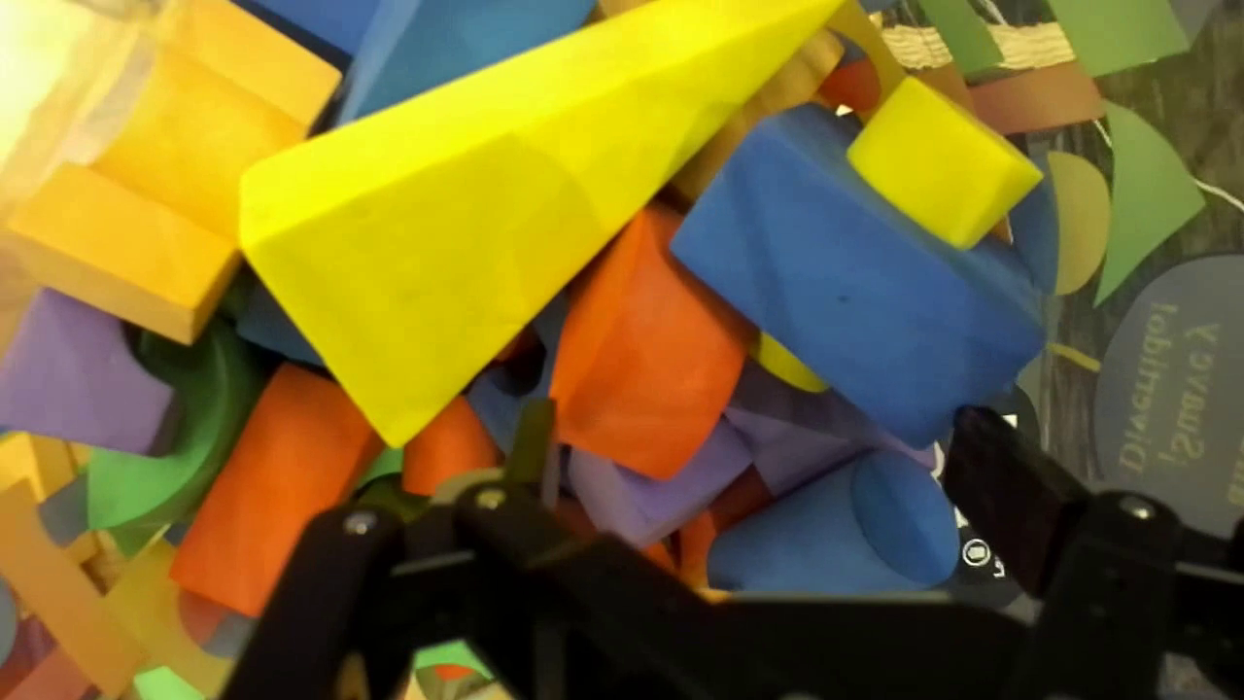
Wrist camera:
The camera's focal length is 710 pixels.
Seen from in front of a backlit sign showing this photo, does the blue block at x=900, y=312 appear to the right or left of the orange block at x=654, y=336?
right
A horizontal scan of the image sees the yellow block at x=948, y=171 before the orange block at x=654, y=336. At which edge, right or left, does the scan finish?
left
Does `assert z(the yellow block at x=948, y=171) >= z(the smooth orange-red foam-like block at x=308, y=443)` pass, with z the distance along the camera's optical axis?
no
Which direction would be a mistaken instruction for sliding from the smooth orange-red foam-like block at x=308, y=443 over to the yellow block at x=948, y=171 in this image, right or left?
left
From the camera's view, which side of the blue block at x=900, y=312 should you push, left or right, to slide it away from the smooth orange-red foam-like block at x=308, y=443?
left
